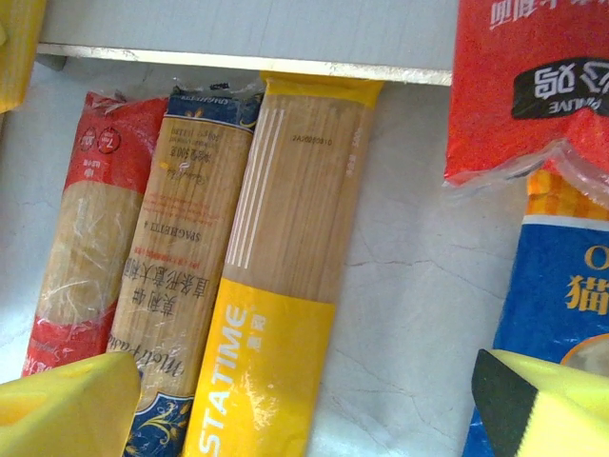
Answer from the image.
The Euclidean distance from the gripper fingertips to the red spaghetti pack located at (529, 99) is thirteen centimetres.
